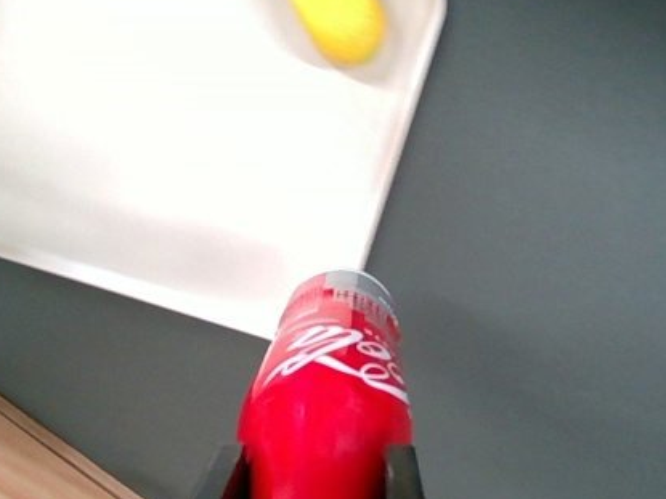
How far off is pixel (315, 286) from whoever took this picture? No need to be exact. 26 cm.
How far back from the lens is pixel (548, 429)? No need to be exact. 44 cm.
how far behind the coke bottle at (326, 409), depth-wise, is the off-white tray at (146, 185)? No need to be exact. 27 cm.
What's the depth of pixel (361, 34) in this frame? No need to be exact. 35 cm.
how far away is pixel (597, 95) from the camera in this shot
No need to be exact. 39 cm.
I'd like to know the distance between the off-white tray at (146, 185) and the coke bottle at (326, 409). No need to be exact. 30 cm.
